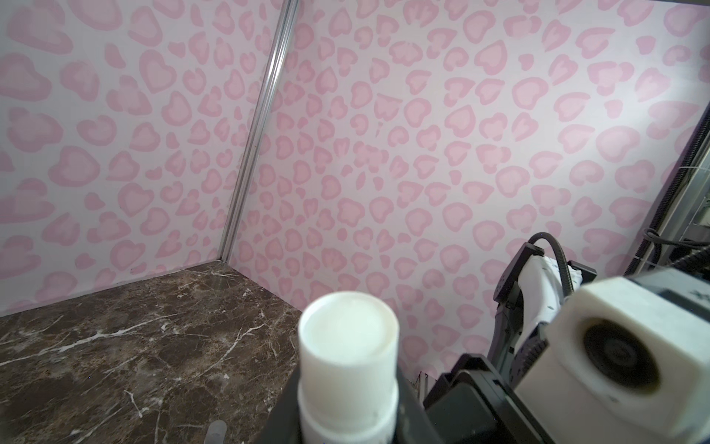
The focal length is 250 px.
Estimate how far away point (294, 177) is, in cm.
79.8
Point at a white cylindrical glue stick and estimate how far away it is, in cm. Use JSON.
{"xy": [348, 326], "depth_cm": 5.9}
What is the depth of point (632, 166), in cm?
53.1
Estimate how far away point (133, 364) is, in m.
0.422
